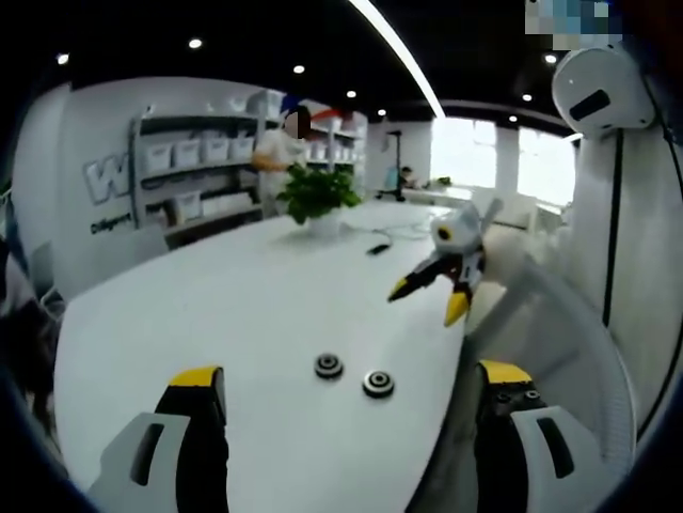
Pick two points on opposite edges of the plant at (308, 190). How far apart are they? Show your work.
Physical span ≈ 31.1 cm
Edge pixels: (280, 200), (351, 176)
Span in the image = √((351 - 280)² + (200 - 176)²) = 75 px
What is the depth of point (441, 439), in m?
0.204
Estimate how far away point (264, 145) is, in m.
1.466
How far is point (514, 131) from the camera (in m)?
3.483
